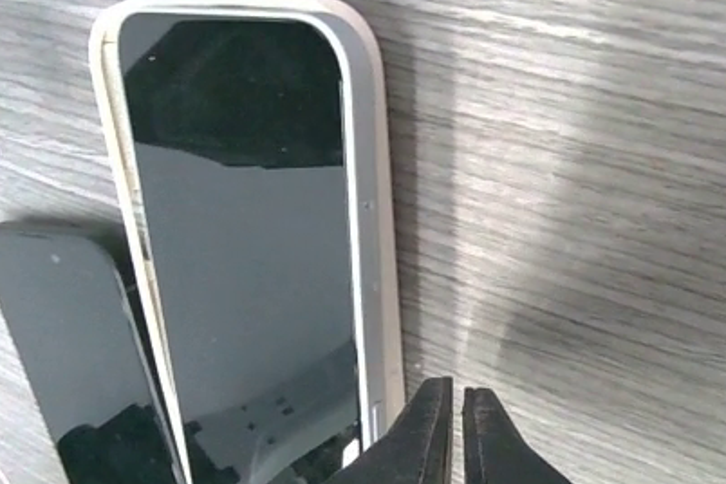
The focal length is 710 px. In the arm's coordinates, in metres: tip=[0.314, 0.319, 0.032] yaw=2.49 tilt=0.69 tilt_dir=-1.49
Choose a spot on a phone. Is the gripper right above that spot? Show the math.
Phone: pixel (244, 102)
Spot straight below the gripper: (489, 376)
Offset right in the picture ≈ -0.045 m
Offset up in the picture ≈ 0.060 m
Picture right, in the arm's axes = (cos(yaw), sin(yaw)) = (cos(2.49), sin(2.49)) = (-0.795, 0.606)
Picture up, in the arm's axes = (-sin(yaw), cos(yaw)) = (-0.606, -0.795)
Move = offset right × picture right + offset up × picture up = -0.045 × (-0.795, 0.606) + 0.060 × (-0.606, -0.795) = (-0.001, -0.075) m
New position = tip + move = (0.314, 0.319) + (-0.001, -0.075) = (0.313, 0.244) m
Length of the move = √((-0.001)² + (-0.075)²) = 0.075 m
Lined up (within 0.02 m)? 0.075 ≥ 0.02, so no
